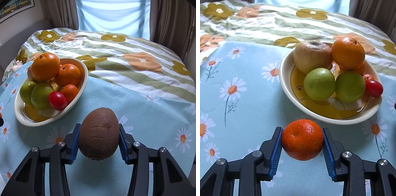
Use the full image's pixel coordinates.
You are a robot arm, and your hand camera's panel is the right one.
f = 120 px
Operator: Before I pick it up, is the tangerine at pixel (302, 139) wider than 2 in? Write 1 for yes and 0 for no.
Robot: 0
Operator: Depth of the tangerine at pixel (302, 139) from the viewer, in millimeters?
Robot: 95 mm.
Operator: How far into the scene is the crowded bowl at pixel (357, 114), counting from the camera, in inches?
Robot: 7.9 in.
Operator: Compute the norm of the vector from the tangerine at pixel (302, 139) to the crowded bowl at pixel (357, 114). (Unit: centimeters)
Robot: 14.1 cm.
